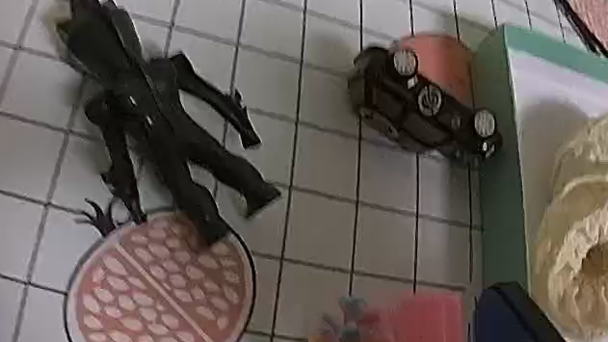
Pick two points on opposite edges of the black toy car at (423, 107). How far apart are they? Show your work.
Actual span ≈ 3.0 cm
Opposite edges: (396, 142), (440, 86)
Span in the image = √((440 - 396)² + (142 - 86)²) = 71 px
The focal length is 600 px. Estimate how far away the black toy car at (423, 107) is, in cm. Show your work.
Distance from the camera = focal length · actual span / span in the image = 600 · 3.0 / 71 = 25.4 cm
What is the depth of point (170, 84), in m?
0.210
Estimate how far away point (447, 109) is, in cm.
23.3
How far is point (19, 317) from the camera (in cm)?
18.3
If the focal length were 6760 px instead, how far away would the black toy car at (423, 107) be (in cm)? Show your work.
Distance from the camera = focal length · actual span / span in the image = 6760 · 3.0 / 71 = 285.6 cm
